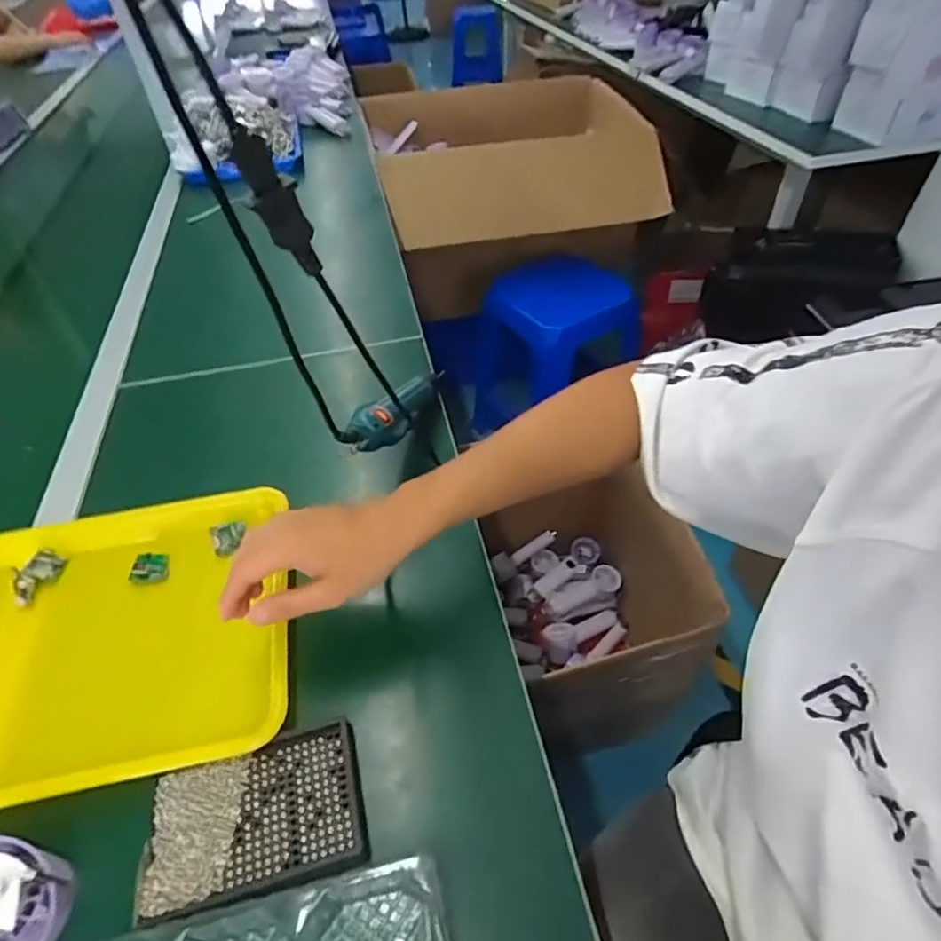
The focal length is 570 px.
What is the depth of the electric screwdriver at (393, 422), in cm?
61.3
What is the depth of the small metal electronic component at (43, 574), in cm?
52.3
